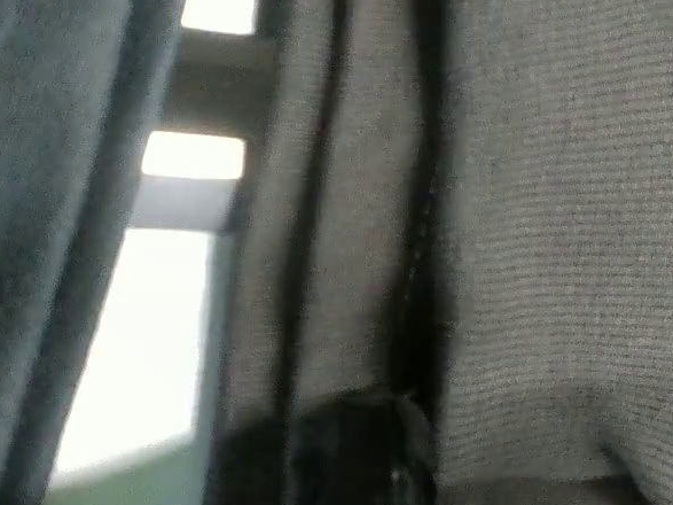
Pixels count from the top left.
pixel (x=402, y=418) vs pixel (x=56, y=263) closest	pixel (x=56, y=263)
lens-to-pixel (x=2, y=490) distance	8.9 cm
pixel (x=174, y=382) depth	10.4 cm
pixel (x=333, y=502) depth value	9.7 cm
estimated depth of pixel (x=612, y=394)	12.4 cm
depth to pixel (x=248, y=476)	10.9 cm
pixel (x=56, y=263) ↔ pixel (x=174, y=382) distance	2.2 cm
